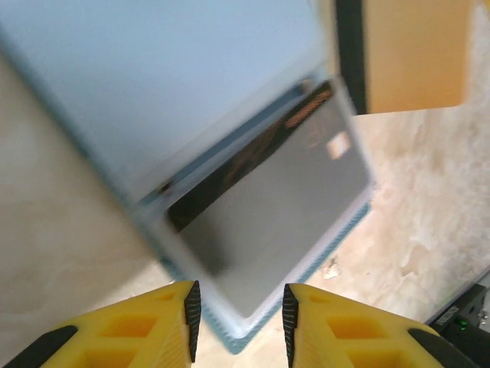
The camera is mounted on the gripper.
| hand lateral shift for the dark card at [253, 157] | Right: 0.004 m |
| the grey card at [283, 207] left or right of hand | Right |
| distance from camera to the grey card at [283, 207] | 0.121 m |
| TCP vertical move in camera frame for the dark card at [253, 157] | Up |
